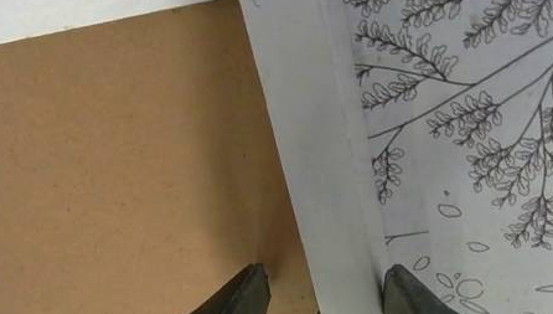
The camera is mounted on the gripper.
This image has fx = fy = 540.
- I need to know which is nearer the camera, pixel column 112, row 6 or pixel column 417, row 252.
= pixel column 112, row 6
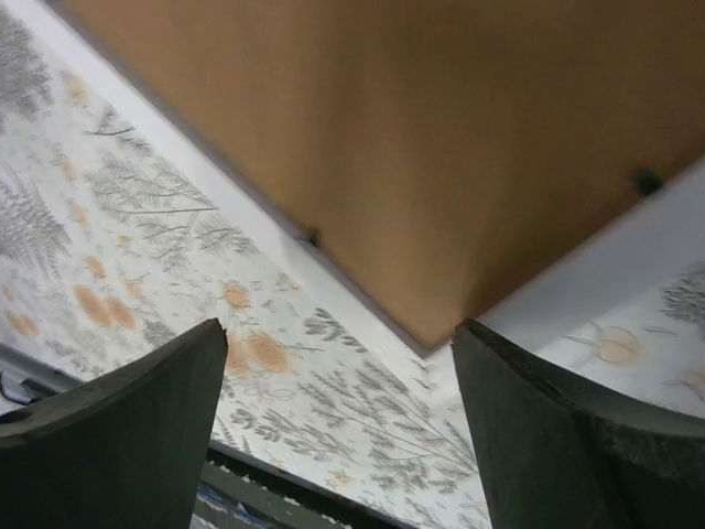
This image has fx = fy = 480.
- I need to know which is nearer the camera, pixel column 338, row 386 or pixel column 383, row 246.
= pixel column 383, row 246
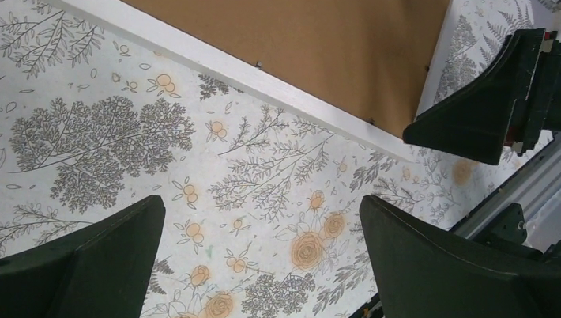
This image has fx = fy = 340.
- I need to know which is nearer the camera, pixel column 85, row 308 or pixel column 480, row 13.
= pixel column 85, row 308
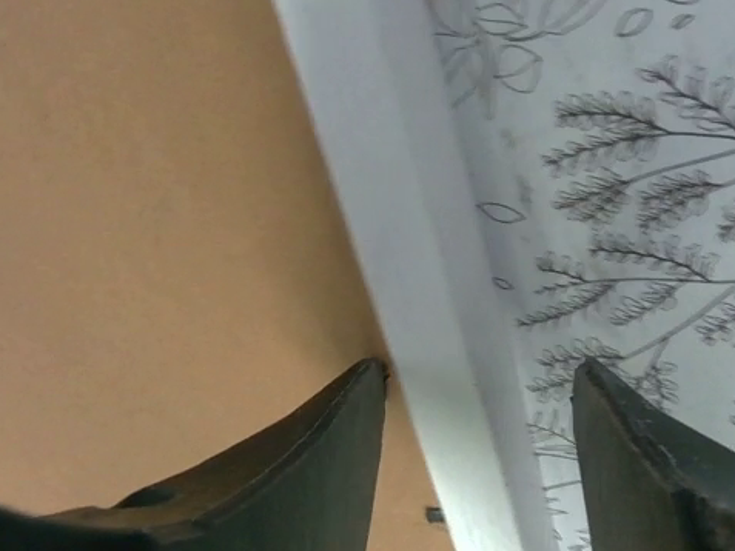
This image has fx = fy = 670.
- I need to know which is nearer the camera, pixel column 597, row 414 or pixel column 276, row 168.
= pixel column 597, row 414
